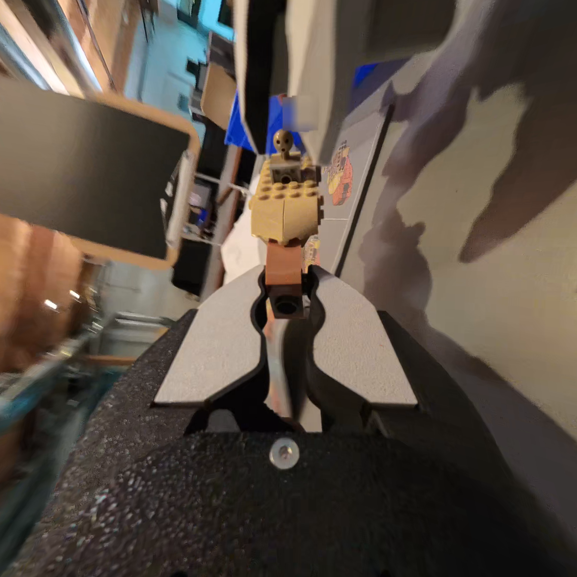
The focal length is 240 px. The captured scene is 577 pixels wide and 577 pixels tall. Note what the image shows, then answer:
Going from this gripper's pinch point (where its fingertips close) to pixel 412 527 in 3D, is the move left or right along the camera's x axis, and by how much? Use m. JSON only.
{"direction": "right", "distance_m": 0.021}

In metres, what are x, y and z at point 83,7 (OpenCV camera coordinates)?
(-2.987, -4.093, 3.521)

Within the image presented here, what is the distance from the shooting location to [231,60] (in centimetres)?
235.6

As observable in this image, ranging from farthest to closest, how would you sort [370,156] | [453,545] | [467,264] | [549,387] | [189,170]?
[189,170] → [370,156] → [467,264] → [549,387] → [453,545]

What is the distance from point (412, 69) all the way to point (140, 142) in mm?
550

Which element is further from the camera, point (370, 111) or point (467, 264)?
point (370, 111)

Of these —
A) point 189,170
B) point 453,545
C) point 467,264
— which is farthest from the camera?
point 189,170

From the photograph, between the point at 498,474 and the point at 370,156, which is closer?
the point at 498,474

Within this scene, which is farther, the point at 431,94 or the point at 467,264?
the point at 431,94

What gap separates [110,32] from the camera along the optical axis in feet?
14.561

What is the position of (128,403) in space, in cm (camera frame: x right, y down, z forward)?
(-4.1, 2.9, 6.2)

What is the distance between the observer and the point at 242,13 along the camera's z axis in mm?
118

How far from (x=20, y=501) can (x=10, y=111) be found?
23.244 ft

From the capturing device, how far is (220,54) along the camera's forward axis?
7.620ft

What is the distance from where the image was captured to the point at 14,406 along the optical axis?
3224 mm

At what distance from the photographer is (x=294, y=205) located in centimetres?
11.4

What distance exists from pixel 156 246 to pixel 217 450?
0.607 metres

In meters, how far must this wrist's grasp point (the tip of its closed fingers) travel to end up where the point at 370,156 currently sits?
0.137

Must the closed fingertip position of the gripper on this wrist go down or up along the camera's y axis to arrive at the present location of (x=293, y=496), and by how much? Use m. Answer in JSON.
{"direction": "down", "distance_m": 0.048}

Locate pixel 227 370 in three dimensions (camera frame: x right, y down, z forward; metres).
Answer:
(-0.018, 0.024, 0.070)

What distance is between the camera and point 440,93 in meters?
0.158

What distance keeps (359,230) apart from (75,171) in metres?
0.641

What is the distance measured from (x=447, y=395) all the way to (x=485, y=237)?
0.092 metres

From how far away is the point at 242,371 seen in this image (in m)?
0.070

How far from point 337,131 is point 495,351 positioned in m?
0.112

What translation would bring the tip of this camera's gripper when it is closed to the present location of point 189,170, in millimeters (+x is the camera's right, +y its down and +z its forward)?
(-218, -250, 394)

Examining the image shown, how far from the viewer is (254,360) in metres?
0.073
